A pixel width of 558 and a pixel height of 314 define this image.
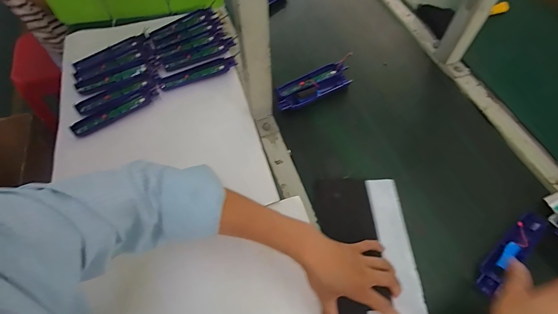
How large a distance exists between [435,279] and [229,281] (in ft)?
1.082

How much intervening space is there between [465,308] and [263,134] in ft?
1.402

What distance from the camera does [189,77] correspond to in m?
0.642

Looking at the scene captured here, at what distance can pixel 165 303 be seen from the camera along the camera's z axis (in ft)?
1.582

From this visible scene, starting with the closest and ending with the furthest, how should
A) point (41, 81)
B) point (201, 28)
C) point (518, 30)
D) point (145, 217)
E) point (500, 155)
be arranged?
1. point (145, 217)
2. point (500, 155)
3. point (201, 28)
4. point (518, 30)
5. point (41, 81)

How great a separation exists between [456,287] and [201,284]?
40.1 centimetres

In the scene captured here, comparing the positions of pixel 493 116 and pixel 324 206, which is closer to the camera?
pixel 324 206

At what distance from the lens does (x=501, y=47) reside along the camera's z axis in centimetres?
83.9

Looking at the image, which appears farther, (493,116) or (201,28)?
(201,28)

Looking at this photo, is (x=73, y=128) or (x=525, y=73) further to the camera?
(x=525, y=73)

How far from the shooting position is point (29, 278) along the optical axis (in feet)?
0.861

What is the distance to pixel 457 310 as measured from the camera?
0.444m

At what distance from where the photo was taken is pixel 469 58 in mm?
883

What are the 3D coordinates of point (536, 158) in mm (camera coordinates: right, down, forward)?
(477, 2, 562)

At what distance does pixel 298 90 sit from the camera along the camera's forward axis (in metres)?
0.639

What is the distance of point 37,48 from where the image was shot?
94.1 cm

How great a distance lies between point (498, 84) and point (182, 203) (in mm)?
951

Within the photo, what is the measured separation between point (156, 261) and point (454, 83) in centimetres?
69.4

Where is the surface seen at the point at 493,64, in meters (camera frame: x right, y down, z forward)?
(0.614, -0.265, 0.867)

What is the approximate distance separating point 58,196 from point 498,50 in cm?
104.9

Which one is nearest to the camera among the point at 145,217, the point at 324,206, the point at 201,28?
the point at 145,217

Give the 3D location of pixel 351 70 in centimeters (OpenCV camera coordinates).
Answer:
(16.1, -19.2, 67.3)

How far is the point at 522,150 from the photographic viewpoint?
22.45 inches
